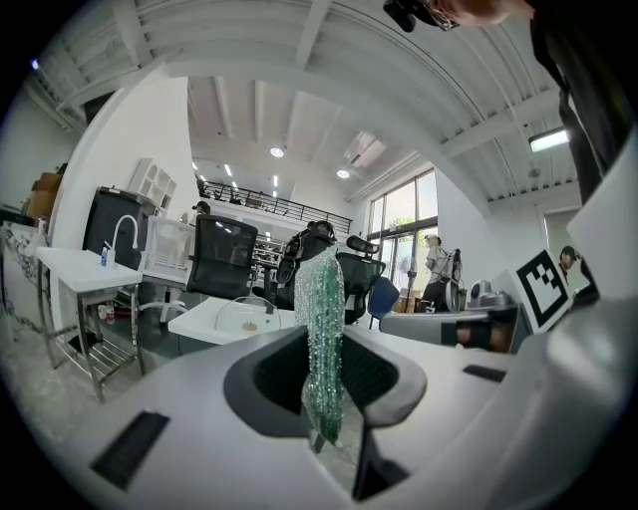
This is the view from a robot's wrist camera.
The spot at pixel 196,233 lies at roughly 0.94 m from the camera.
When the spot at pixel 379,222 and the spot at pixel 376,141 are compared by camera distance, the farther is the spot at pixel 379,222.
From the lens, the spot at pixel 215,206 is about 5.37 m away.
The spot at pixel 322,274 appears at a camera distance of 0.09 m.
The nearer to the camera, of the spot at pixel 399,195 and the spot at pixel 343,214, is the spot at pixel 399,195.
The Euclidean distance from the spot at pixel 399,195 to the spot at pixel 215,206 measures 7.50 m.
